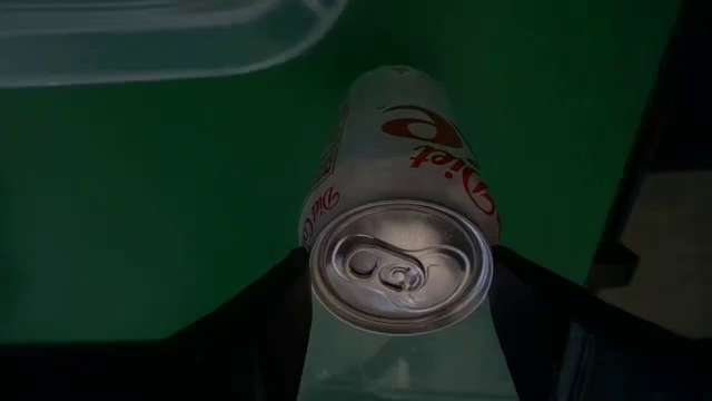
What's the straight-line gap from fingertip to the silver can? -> 1.7 centimetres
